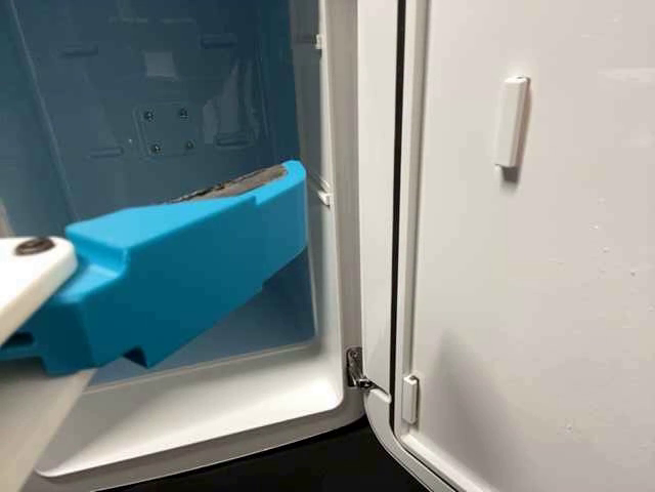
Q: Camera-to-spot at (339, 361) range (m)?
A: 0.326 metres
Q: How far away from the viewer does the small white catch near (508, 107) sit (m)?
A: 0.178 metres
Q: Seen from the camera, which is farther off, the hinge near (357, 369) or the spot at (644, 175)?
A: The hinge near (357, 369)
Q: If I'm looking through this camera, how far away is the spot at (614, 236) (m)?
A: 0.164 metres
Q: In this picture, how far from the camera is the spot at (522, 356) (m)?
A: 0.211 metres
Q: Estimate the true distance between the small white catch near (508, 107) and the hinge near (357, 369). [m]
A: 0.206 metres
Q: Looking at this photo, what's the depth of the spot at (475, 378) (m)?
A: 0.239 metres
